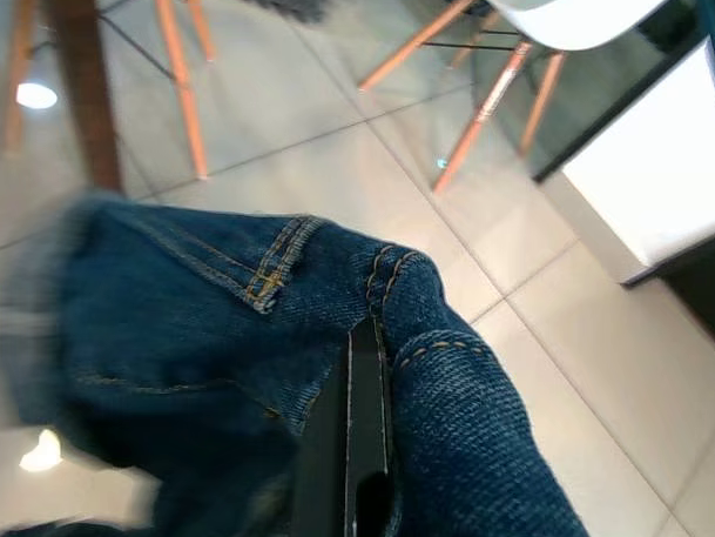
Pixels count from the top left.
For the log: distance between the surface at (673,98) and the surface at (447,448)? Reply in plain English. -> That's roughly 121.7 cm.
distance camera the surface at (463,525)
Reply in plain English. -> The surface at (463,525) sits about 6.6 cm away.
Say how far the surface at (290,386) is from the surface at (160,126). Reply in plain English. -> 94.4 cm
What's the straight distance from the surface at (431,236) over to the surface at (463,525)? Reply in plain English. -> Estimated: 101.6 cm.
